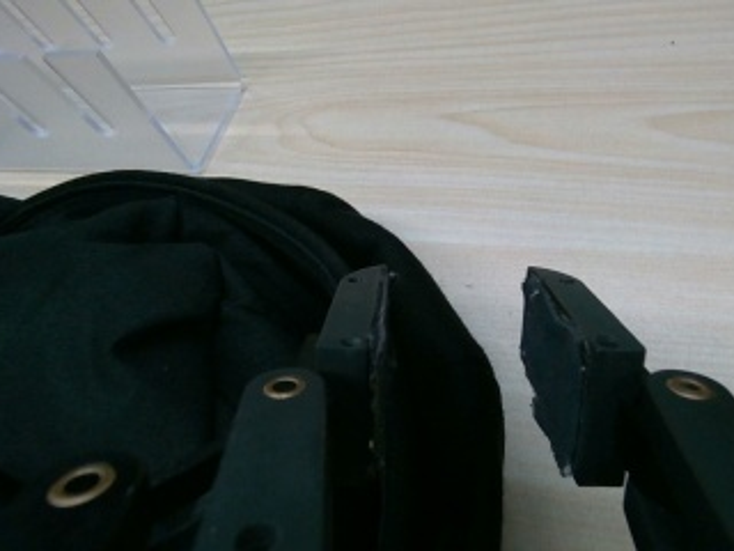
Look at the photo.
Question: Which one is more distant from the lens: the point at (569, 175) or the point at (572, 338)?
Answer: point at (569, 175)

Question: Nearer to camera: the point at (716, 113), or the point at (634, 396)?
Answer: point at (634, 396)

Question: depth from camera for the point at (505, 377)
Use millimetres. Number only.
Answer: 164

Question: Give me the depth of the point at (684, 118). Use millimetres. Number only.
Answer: 200

